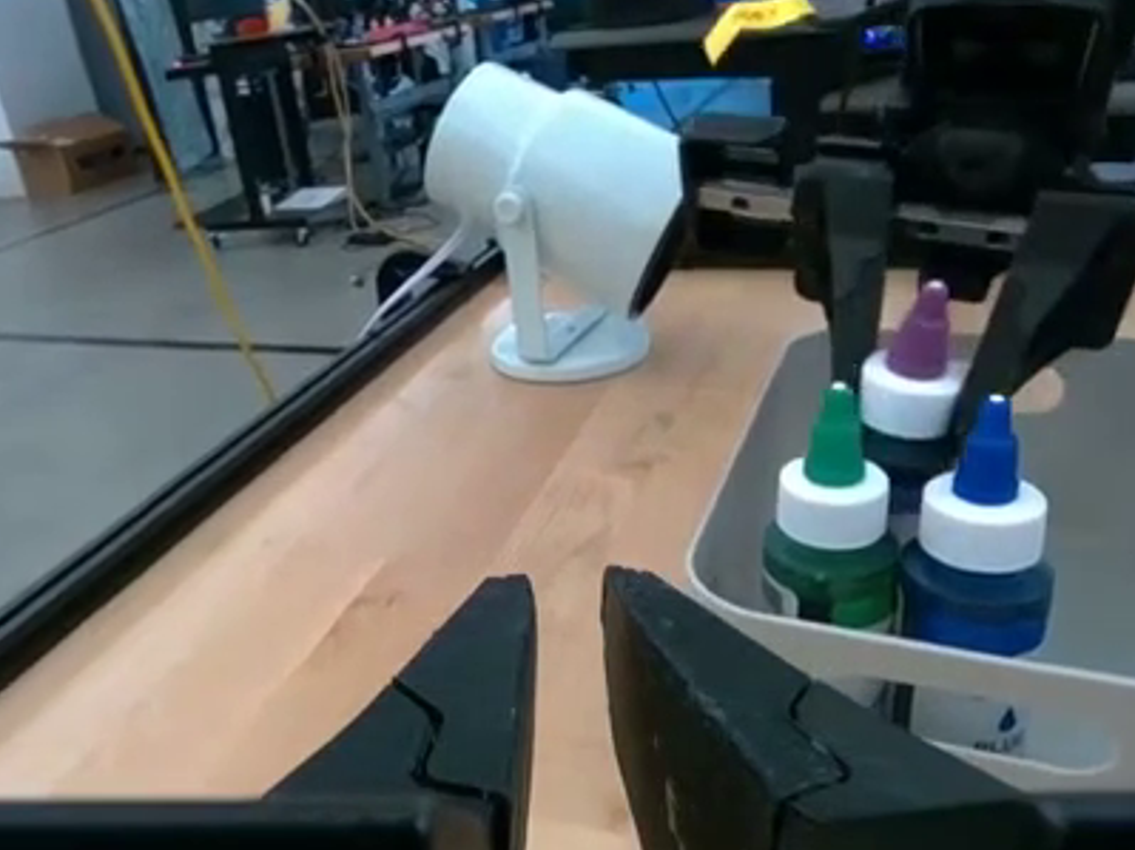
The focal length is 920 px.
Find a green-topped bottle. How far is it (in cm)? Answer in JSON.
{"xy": [829, 547], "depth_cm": 23.1}
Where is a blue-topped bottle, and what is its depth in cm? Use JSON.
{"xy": [974, 581], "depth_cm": 22.0}
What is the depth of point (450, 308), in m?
0.695
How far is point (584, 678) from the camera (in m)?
0.331
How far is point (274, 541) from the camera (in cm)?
44.5
